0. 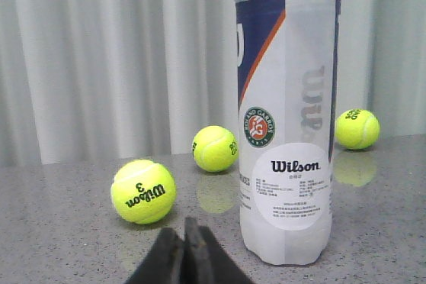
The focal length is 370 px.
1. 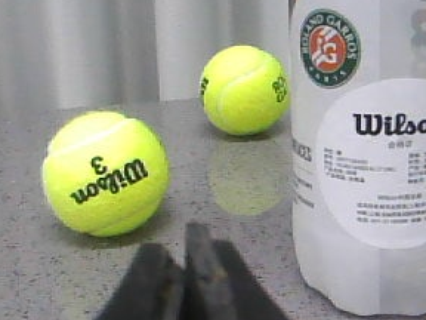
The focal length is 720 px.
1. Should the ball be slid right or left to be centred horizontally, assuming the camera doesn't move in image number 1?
right
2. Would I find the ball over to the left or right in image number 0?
left
